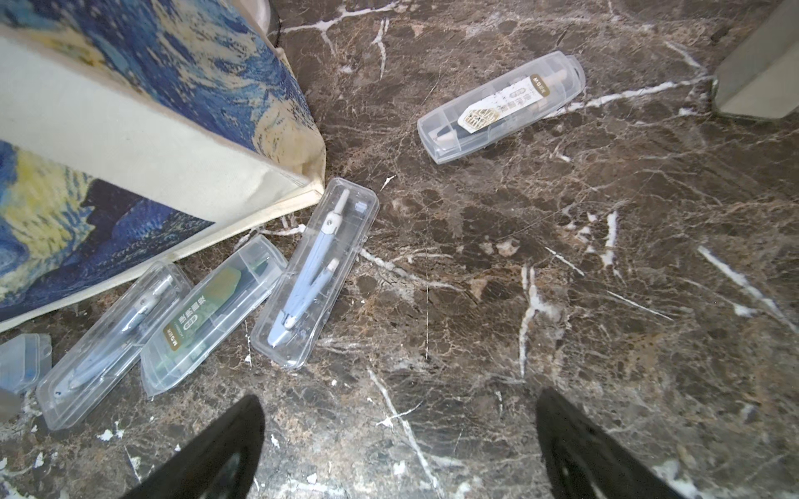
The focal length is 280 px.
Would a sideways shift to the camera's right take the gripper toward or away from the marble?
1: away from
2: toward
2
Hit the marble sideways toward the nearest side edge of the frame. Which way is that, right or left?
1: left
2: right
2
